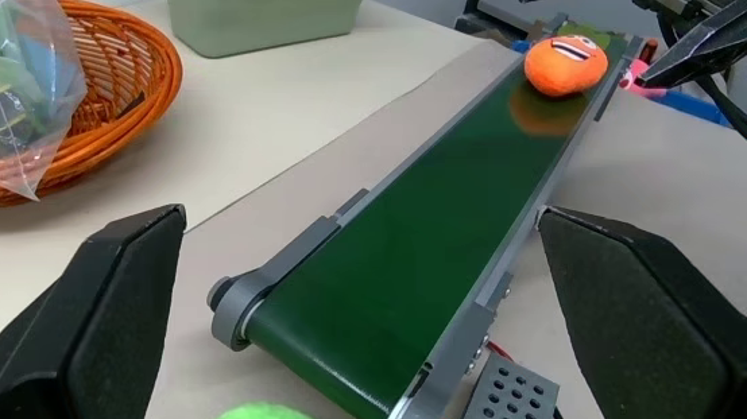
- What's the actual width across the toy at (565, 63)? Give it in cm. Just the number.
= 8.0
- Tell me how far into the scene the toy at (565, 63) sits, measured from the camera. Give it in cm. Just the number.
= 51.1
